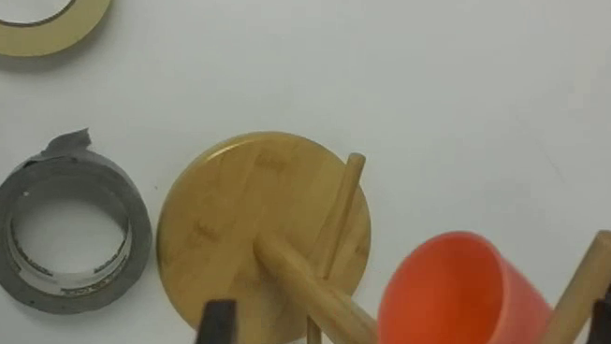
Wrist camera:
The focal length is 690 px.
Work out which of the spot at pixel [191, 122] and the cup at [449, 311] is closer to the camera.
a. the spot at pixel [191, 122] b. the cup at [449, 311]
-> b
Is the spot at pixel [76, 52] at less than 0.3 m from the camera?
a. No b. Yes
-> a
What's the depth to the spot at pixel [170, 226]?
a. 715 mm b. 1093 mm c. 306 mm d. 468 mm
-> d
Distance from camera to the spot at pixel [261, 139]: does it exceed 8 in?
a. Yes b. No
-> a
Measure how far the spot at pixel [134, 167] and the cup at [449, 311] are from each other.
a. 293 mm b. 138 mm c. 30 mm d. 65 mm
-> a
